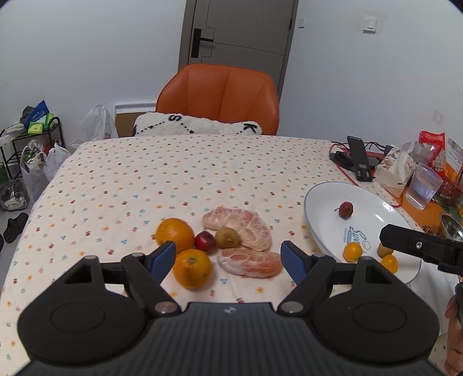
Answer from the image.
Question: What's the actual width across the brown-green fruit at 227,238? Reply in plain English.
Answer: Probably around 2.8 centimeters.

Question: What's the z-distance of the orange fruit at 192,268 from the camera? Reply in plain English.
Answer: Looks like 18.4 centimeters.

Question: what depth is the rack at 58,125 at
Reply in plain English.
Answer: Roughly 127.3 centimeters from the viewpoint.

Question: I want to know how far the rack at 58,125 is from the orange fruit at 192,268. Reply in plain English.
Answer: 184.4 centimeters or so.

